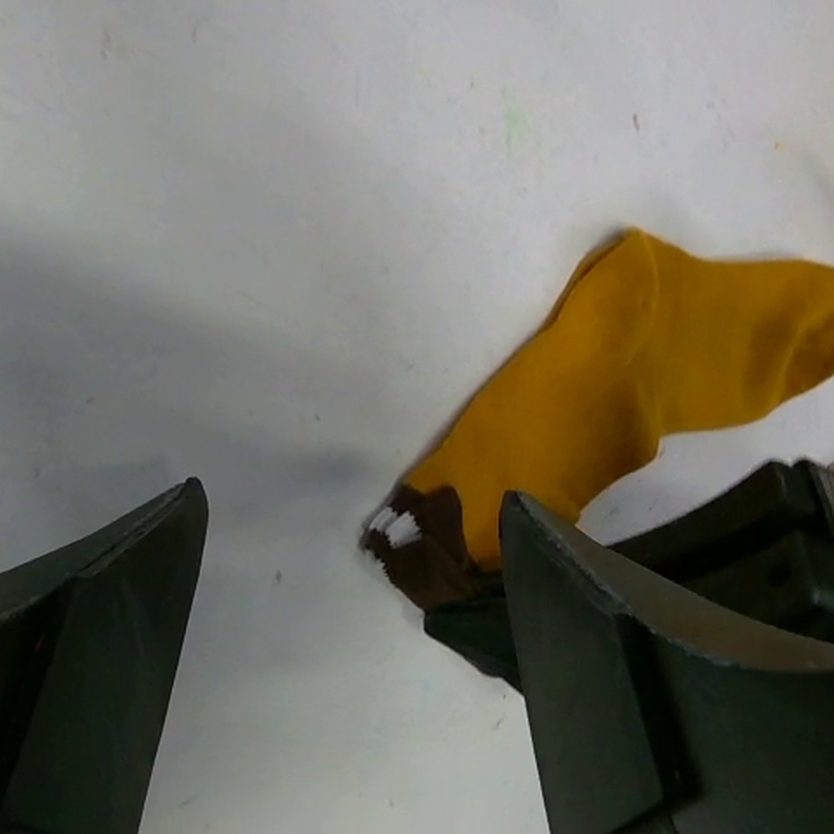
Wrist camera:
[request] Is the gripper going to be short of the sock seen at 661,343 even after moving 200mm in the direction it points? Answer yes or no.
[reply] no
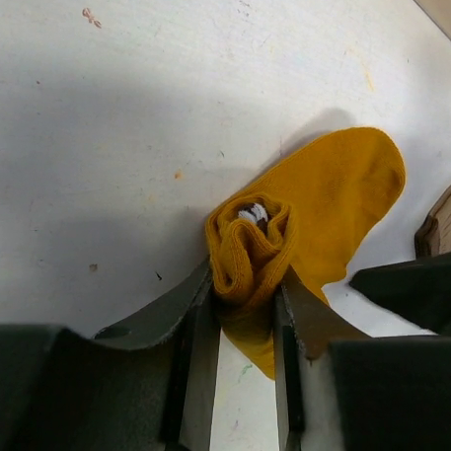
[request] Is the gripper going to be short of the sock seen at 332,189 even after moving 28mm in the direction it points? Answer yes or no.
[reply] yes
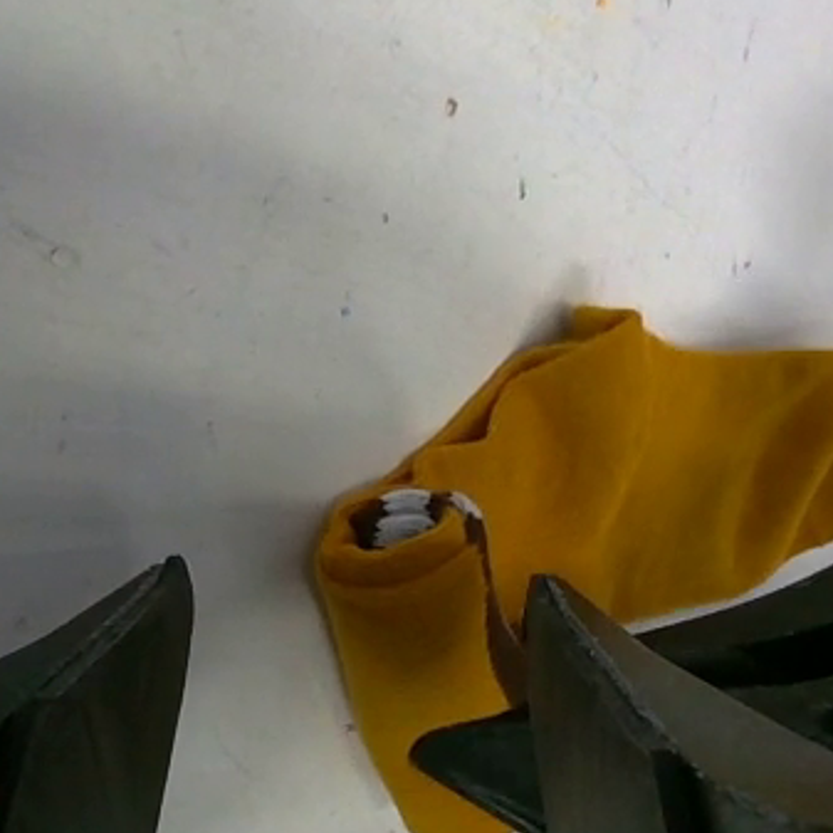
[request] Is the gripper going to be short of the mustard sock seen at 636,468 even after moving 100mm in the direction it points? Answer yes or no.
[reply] no
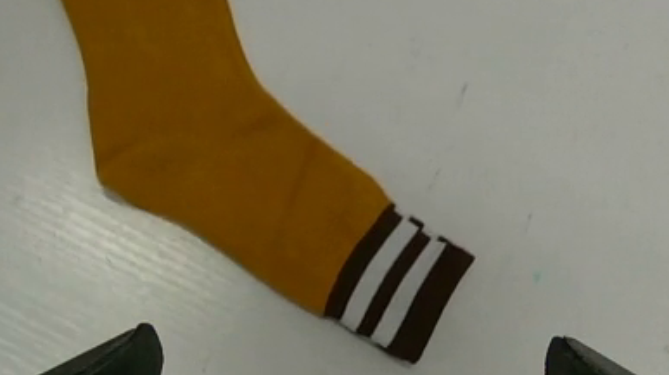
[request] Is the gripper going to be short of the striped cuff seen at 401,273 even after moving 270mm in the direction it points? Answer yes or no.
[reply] no
